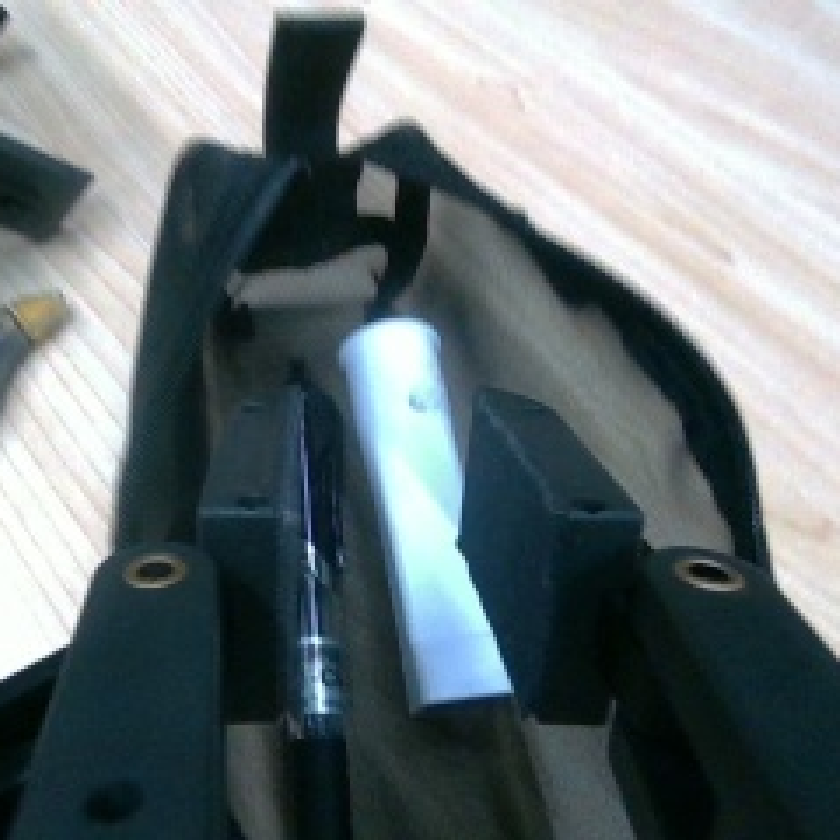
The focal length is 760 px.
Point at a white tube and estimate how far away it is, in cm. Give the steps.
Location: (418, 509)
Edges: (384, 319), (460, 700)
Apparent size = √((460 − 384)² + (700 − 319)²) = 389 px
Actual size ≈ 8.9 cm
Depth = focal length × actual size ÷ apparent size = 760 × 8.9 ÷ 389 = 17.4 cm
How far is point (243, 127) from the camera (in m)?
0.263
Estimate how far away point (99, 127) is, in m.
0.259
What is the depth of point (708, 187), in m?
0.261
